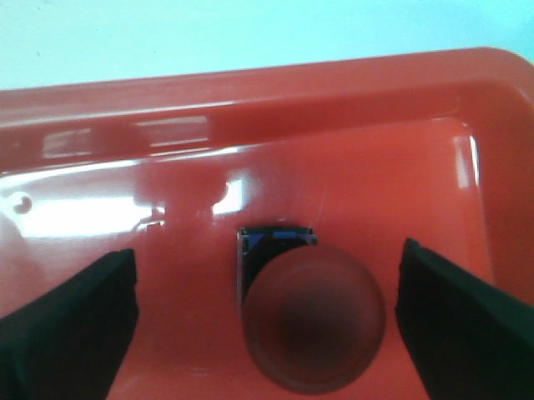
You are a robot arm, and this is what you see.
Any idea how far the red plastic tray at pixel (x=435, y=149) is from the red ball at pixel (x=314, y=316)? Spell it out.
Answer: Thirteen centimetres.
